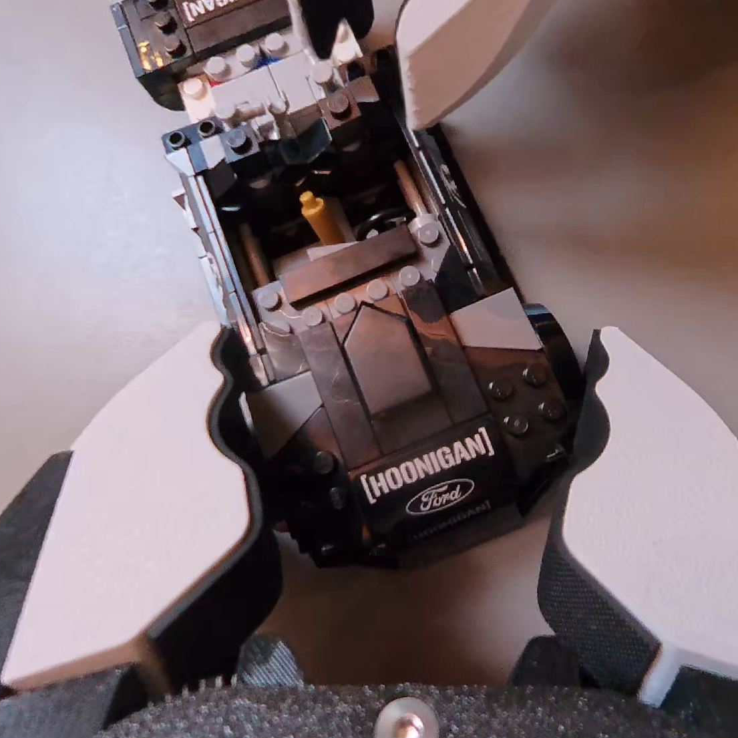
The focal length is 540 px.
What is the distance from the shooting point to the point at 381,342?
115mm

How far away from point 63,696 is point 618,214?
0.15 metres

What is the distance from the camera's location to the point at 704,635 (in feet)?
0.19

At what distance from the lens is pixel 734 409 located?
0.428 feet

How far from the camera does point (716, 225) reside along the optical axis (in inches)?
5.50

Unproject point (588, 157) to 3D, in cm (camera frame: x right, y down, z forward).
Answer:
(6.4, -6.1, 14.9)

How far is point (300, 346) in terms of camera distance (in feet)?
0.40

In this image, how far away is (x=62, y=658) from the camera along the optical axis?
6.2cm

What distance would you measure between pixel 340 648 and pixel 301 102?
13.6 centimetres

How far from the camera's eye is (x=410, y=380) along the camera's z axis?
0.370ft

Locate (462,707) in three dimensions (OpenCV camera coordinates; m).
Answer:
(0.009, 0.032, 0.051)

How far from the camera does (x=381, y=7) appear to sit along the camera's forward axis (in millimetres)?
168

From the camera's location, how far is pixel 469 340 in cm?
11.7

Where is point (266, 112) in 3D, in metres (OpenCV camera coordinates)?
(-0.024, -0.063, 0.133)
